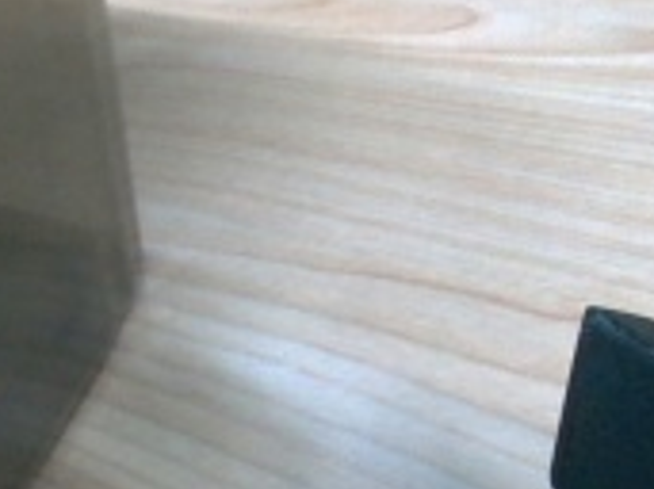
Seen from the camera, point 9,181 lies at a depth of 118 mm.
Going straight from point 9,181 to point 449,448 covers 92 mm.
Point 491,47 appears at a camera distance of 237 mm.
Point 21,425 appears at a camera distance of 145 mm.
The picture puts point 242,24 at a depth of 252 mm.
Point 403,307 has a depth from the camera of 179 mm.
